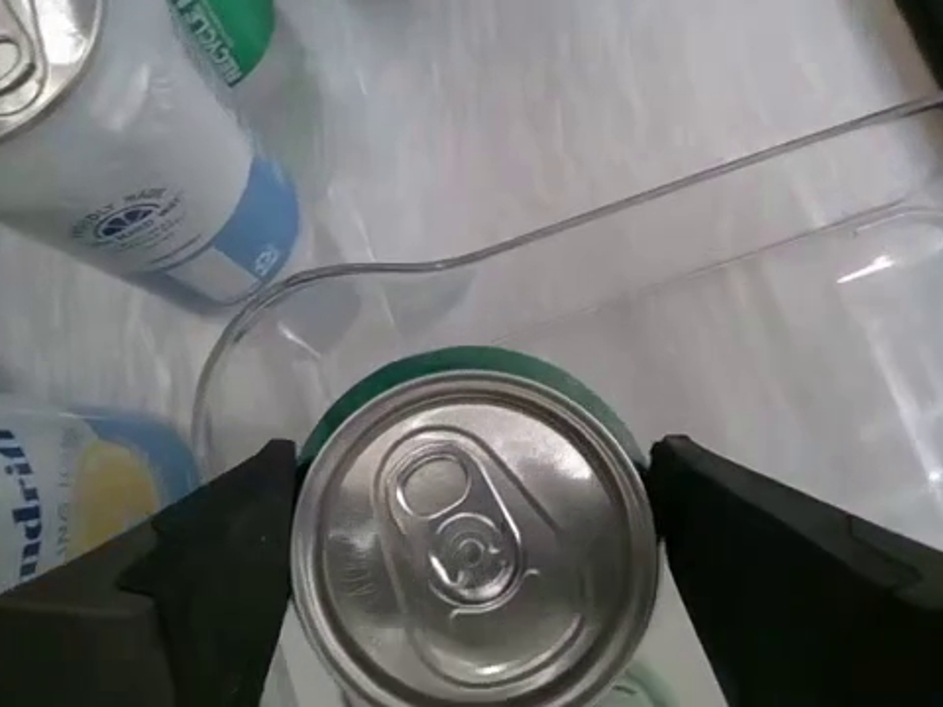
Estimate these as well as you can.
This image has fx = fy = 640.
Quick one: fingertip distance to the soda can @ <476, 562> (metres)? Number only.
0.021
